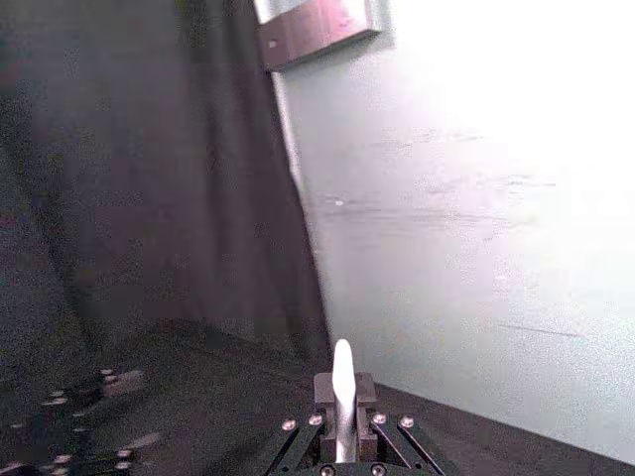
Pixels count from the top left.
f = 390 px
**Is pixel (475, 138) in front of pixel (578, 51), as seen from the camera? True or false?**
False.

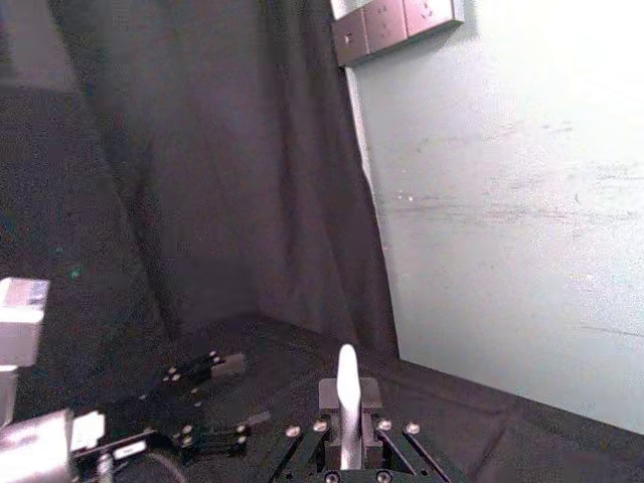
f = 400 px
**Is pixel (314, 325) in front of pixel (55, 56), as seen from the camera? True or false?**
False.

